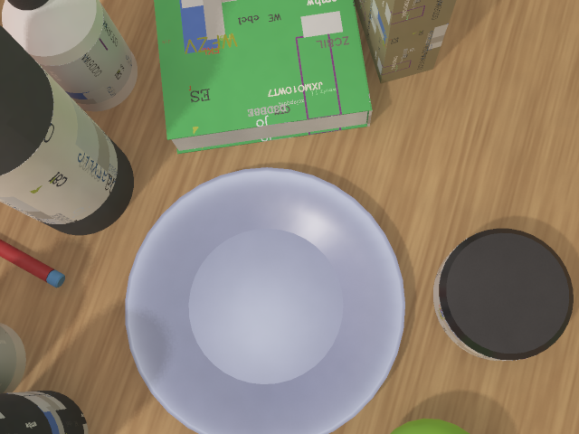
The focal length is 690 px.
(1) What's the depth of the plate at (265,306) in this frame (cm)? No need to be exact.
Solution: 48
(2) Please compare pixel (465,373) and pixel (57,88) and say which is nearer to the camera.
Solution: pixel (57,88)
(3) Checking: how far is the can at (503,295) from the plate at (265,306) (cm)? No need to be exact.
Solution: 16
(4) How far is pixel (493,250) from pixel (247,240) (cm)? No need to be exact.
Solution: 17
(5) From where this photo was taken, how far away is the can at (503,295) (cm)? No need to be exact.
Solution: 44
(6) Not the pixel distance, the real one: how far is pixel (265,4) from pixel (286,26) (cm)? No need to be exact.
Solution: 2
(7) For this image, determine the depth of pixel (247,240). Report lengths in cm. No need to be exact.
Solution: 49
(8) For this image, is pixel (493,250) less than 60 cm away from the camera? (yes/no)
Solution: yes
